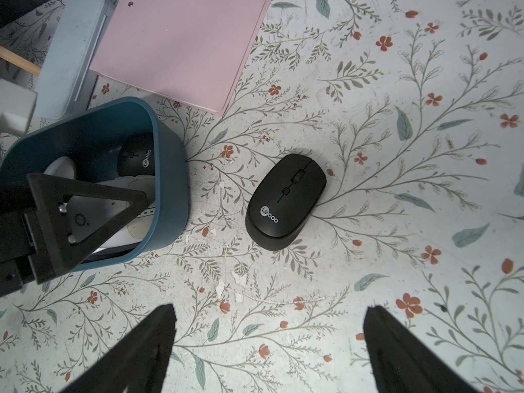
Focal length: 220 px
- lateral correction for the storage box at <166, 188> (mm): 106 left
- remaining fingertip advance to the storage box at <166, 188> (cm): 13.6
